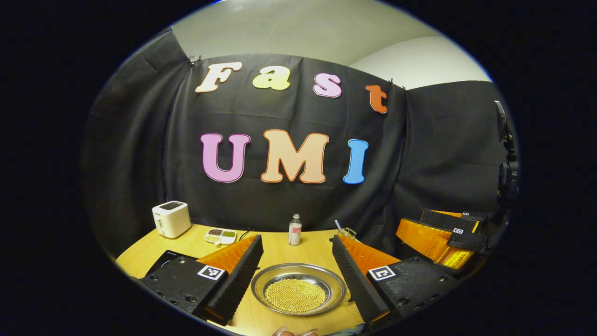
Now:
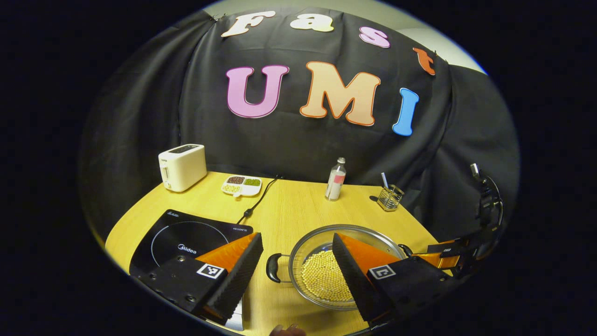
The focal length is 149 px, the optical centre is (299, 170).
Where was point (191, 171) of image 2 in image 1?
[179, 223]
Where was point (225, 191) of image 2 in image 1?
[207, 240]
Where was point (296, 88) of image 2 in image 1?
[258, 154]
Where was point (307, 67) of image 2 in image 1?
[264, 136]
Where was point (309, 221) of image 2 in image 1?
[274, 263]
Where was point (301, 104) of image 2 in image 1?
[261, 171]
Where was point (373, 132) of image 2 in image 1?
[325, 187]
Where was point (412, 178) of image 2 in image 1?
[373, 215]
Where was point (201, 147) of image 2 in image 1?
[185, 205]
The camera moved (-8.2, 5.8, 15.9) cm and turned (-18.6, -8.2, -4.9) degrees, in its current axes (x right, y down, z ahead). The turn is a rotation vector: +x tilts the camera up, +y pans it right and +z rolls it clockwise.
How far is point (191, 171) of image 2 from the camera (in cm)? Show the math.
Same point in image 1: (179, 223)
Lens distortion: too large to triangulate
Depth by eye ~ 49.4 cm
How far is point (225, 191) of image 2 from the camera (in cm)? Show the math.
Same point in image 1: (207, 240)
Lens distortion: too large to triangulate
Depth by eye ~ 49.6 cm
